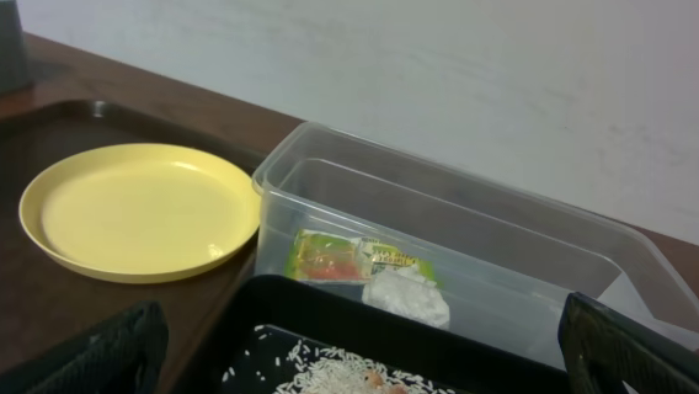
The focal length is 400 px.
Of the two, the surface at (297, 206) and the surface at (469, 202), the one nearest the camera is the surface at (297, 206).
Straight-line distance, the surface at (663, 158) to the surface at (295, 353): 58.2cm.
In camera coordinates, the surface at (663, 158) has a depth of 55.5cm.
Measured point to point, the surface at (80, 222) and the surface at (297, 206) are 19.6cm apart.
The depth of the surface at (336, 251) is 28.8cm.
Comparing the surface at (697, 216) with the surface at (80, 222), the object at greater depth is the surface at (697, 216).
